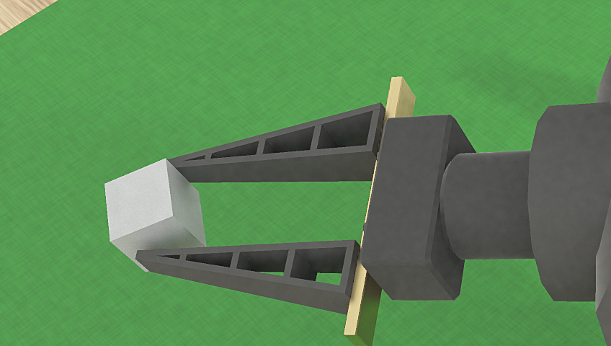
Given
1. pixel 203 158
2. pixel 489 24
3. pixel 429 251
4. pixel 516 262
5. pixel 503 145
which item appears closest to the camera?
pixel 429 251

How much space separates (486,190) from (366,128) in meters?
0.086

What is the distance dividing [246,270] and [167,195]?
0.059 metres

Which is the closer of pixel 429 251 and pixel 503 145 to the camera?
pixel 429 251

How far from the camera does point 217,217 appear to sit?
89.0 centimetres

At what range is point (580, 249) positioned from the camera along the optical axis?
521mm

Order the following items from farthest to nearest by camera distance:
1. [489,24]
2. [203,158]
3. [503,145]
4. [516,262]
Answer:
1. [489,24]
2. [503,145]
3. [516,262]
4. [203,158]

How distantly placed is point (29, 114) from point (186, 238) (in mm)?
374

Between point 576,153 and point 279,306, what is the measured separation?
34.7 cm

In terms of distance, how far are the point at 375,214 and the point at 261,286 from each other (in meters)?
0.065

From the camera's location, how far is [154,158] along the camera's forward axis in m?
0.932

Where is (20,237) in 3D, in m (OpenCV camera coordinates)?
(-0.186, 0.042, 0.901)

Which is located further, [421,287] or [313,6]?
[313,6]

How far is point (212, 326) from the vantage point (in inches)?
32.79

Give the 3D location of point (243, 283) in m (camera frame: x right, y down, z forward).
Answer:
(-0.027, 0.049, 0.606)

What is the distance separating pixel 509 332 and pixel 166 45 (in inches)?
13.91

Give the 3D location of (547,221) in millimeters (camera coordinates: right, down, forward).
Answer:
(92, 18, 524)

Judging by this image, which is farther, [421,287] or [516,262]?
[516,262]

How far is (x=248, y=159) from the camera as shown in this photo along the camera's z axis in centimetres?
62.9

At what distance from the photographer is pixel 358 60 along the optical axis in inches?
38.13

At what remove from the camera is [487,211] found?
1.811 feet

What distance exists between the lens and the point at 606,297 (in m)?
0.496

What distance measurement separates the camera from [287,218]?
881 mm
